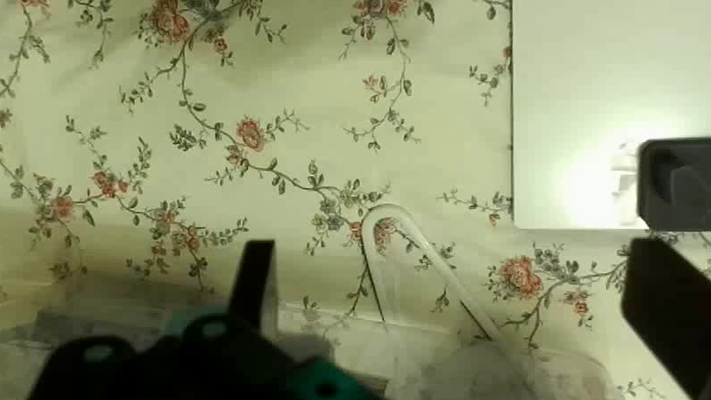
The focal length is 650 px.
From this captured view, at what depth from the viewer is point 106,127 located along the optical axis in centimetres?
53.2

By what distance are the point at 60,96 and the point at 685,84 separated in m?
0.474

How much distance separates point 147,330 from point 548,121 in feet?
1.092

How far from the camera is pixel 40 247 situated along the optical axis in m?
0.571

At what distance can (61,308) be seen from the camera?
1.714ft

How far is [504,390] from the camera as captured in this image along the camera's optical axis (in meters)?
0.435

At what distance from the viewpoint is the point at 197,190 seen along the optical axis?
53.0cm

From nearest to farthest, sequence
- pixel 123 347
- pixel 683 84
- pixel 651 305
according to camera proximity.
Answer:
pixel 123 347, pixel 651 305, pixel 683 84

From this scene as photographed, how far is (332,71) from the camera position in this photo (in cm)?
48.7

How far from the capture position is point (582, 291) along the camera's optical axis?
49.0 cm

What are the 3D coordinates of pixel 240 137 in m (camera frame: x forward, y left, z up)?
(0.512, 0.091, 0.050)

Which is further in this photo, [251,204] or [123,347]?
[251,204]

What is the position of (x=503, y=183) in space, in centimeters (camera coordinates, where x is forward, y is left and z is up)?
(48.2, -10.8, 1.2)

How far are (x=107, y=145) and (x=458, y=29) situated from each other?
29.8cm

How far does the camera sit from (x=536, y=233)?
48.6 centimetres

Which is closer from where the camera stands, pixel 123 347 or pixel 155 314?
pixel 123 347

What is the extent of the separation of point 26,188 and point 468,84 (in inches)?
15.22

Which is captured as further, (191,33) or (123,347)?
(191,33)

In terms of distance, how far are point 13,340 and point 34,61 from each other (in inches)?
8.96

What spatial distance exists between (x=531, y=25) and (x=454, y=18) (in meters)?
0.053

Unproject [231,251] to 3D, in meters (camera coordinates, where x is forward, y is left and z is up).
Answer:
(0.538, 0.103, -0.042)

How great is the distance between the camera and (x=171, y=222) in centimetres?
54.1

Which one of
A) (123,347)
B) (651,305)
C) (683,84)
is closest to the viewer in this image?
(123,347)
